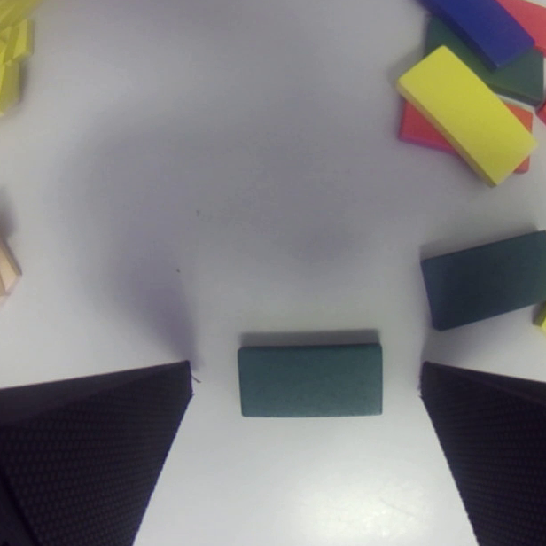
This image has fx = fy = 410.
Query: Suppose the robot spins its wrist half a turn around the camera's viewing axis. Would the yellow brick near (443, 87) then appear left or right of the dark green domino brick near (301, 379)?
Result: left
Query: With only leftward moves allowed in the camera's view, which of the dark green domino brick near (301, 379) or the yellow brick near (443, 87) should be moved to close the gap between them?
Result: the yellow brick
